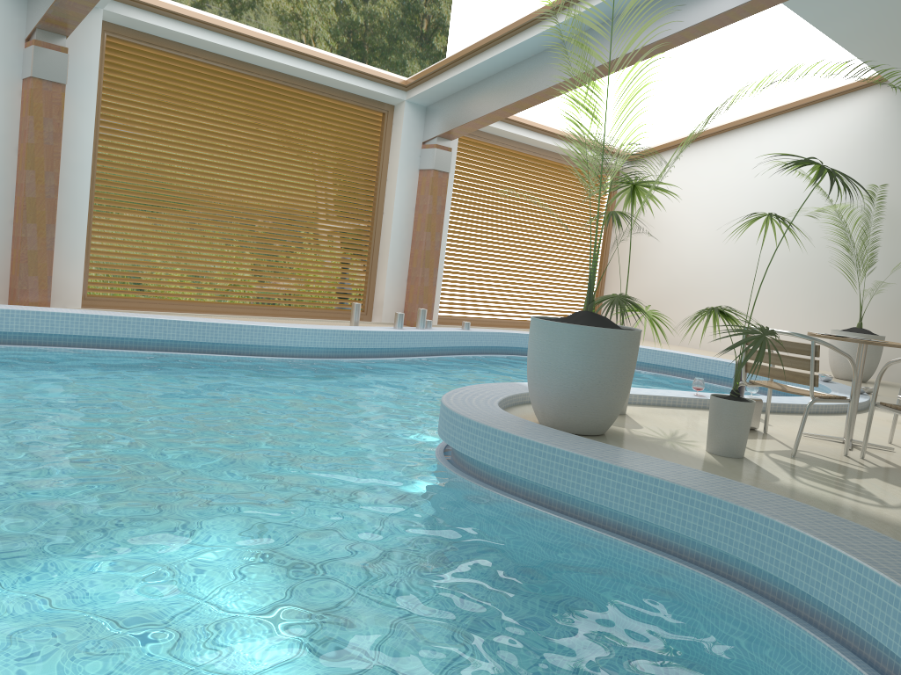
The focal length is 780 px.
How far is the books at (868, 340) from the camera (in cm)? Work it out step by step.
Opposite edges: (841, 338), (890, 341)
Real size ≈ 32.5 cm
Size in pixels = sqrt((890 - 841)^2 + (341 - 338)^2) = 49 px
Depth = focal length * real size / size in pixels = 780 * 32.5 / 49 = 517.3 cm
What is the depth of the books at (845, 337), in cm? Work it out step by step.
Opposite edges: (818, 334), (872, 338)
Real size ≈ 36.6 cm
Size in pixels = sqrt((872 - 818)^2 + (338 - 334)^2) = 54 px
Depth = focal length * real size / size in pixels = 780 * 36.6 / 54 = 528.7 cm
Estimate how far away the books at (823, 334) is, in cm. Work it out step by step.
Opposite edges: (806, 333), (841, 336)
Real size ≈ 23.6 cm
Size in pixels = sqrt((841 - 806)^2 + (336 - 333)^2) = 35 px
Depth = focal length * real size / size in pixels = 780 * 23.6 / 35 = 525.9 cm
